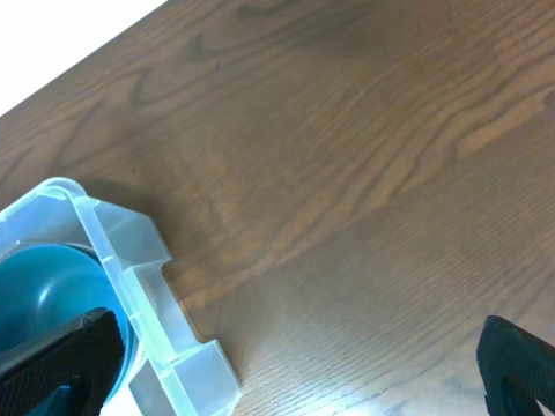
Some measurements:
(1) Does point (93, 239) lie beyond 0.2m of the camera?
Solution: yes
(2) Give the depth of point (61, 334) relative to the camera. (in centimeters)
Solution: ~8.3cm
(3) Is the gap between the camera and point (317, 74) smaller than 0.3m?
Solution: no
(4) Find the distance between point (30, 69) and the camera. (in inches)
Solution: ~18.9in
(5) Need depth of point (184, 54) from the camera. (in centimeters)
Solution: ~45.8cm
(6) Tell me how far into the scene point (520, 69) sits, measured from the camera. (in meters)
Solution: ~0.370m
